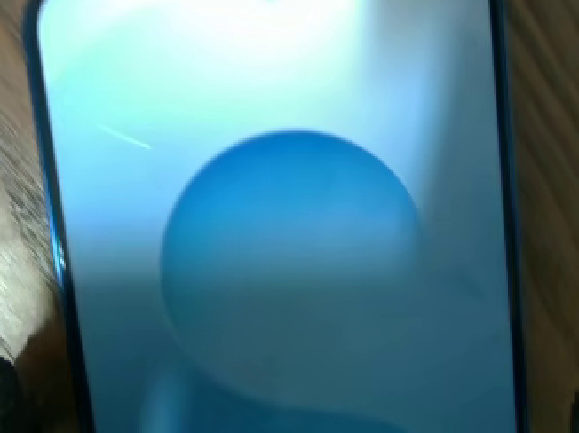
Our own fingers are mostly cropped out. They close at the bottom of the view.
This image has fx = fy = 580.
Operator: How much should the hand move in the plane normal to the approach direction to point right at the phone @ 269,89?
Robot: left by 0.4 cm / up by 5.0 cm
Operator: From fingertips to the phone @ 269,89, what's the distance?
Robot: 5.4 cm
